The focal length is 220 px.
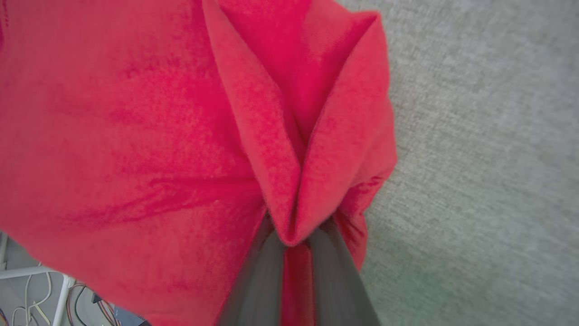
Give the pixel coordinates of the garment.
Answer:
(135, 136)

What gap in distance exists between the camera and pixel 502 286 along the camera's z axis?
0.242ft

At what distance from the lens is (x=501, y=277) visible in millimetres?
74

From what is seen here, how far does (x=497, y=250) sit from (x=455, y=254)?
13 mm

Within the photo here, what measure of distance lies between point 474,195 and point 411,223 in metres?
0.02

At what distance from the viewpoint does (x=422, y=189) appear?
0.08m

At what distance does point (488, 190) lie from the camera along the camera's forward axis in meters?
0.07

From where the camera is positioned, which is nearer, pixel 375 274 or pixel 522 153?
pixel 522 153

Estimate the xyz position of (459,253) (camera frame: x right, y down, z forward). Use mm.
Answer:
(62, 33, 78)

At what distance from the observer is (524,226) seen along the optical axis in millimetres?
69

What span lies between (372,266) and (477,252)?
0.04m

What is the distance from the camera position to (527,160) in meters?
0.07

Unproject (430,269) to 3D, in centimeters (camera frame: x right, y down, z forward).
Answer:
(5.4, 4.1, 8.2)

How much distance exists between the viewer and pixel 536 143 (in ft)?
0.21

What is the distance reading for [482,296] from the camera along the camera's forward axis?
77 mm

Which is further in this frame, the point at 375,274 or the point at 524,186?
the point at 375,274
